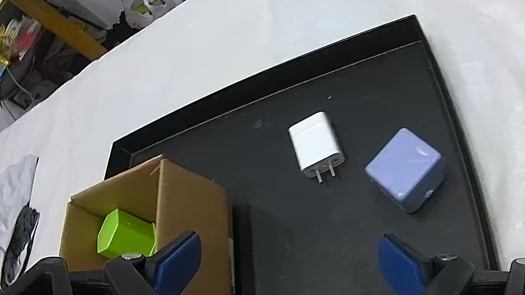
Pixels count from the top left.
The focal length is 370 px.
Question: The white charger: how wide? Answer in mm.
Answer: 38 mm

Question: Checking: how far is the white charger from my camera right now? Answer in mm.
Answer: 316 mm

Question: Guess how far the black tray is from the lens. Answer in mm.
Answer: 289 mm

